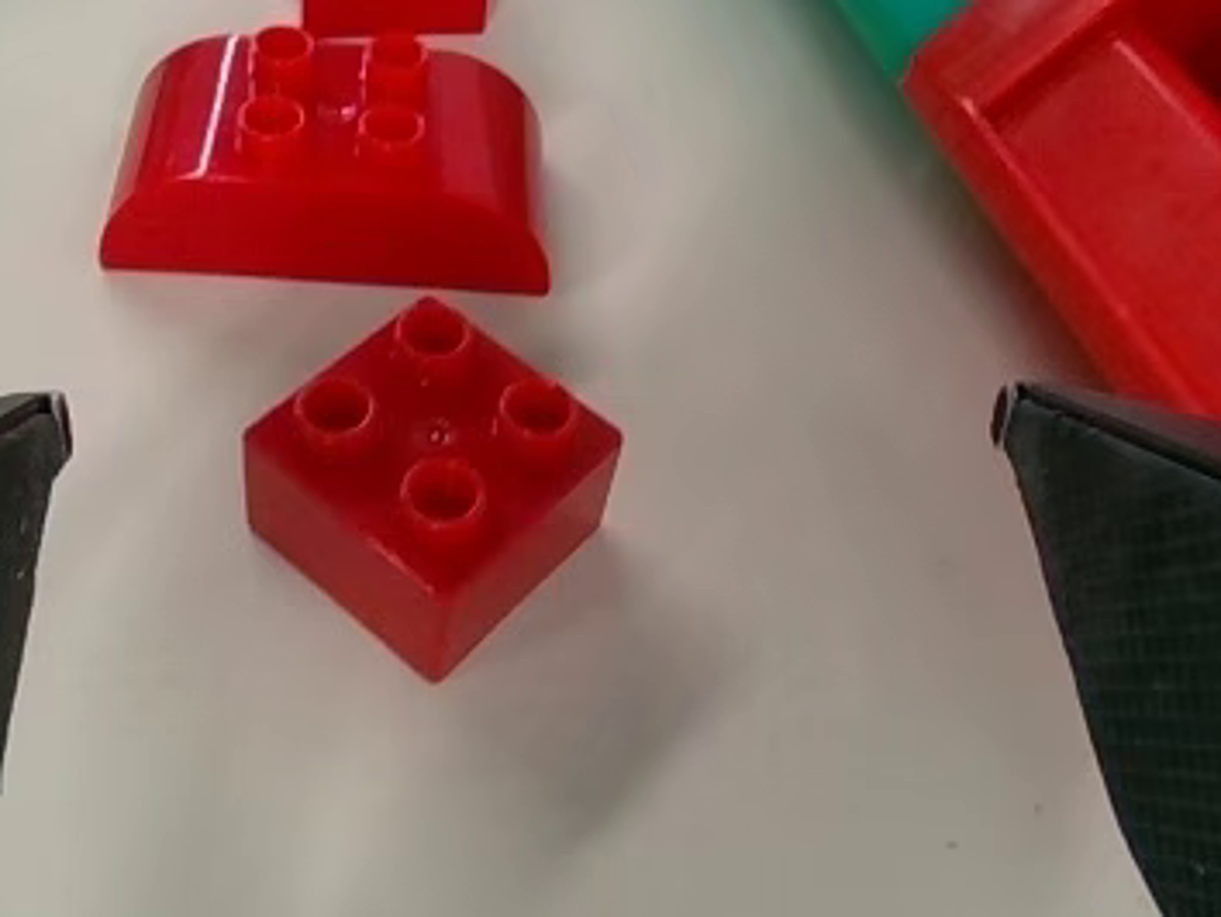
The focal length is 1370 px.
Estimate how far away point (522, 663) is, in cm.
15.8
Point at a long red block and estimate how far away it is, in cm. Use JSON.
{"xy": [432, 477], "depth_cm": 14.9}
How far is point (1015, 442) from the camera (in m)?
0.10
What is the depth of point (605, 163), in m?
0.22
